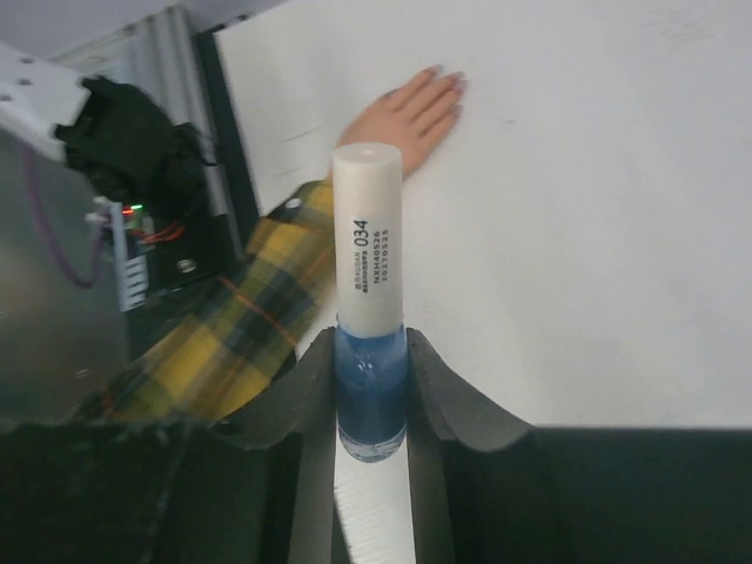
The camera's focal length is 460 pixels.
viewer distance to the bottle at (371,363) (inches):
4.5
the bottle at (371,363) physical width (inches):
0.6
